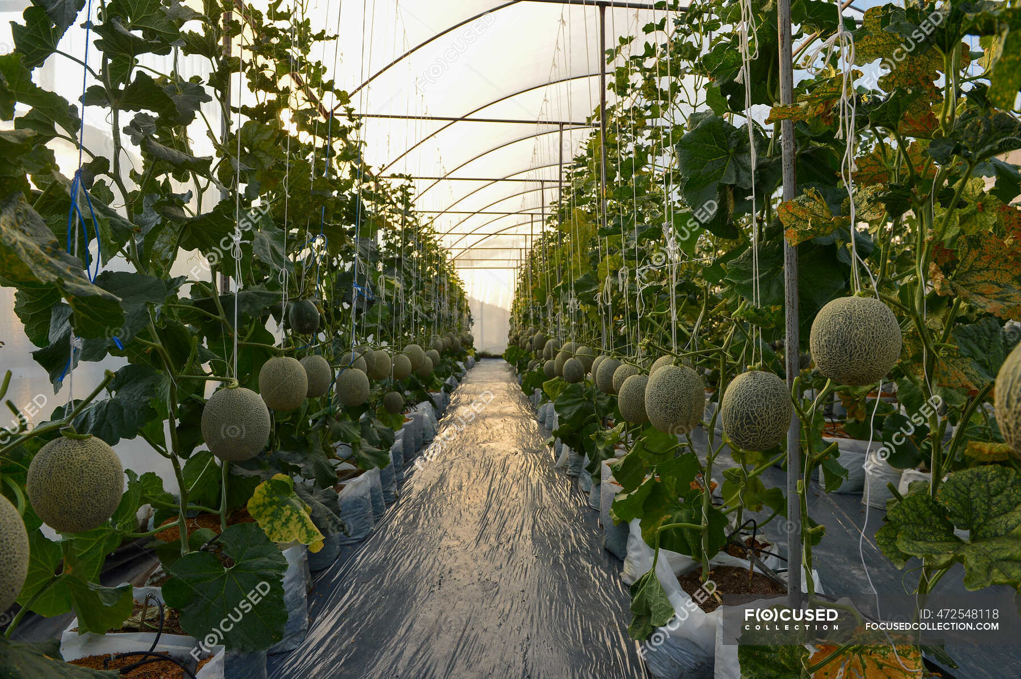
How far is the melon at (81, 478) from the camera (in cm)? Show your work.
Opposite edges: (26, 484), (124, 483)
Actual size ≈ 20.1 cm
Size in pixels = √((124 - 26)² + (484 - 483)²) = 98 px
Focal length ≈ 560 px
Distance from the camera = focal length × actual size / size in pixels = 560 × 20.1 / 98 = 114.9 cm
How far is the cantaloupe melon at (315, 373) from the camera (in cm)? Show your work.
Opposite edges: (315, 355), (315, 397)
Actual size ≈ 20.4 cm
Size in pixels = 397 - 355 = 42 px
Distance from the camera = focal length × actual size / size in pixels = 560 × 20.4 / 42 = 272.0 cm
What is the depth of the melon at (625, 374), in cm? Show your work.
Opposite edges: (613, 389), (638, 366)
Actual size ≈ 18.0 cm
Size in pixels = √((638 - 613)² + (389 - 366)²) = 34 px
Distance from the camera = focal length × actual size / size in pixels = 560 × 18.0 / 34 = 296.5 cm
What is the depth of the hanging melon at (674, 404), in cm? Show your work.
Opposite edges: (674, 365), (674, 434)
Actual size ≈ 23.5 cm
Size in pixels = 434 - 365 = 69 px
Distance from the camera = focal length × actual size / size in pixels = 560 × 23.5 / 69 = 190.7 cm
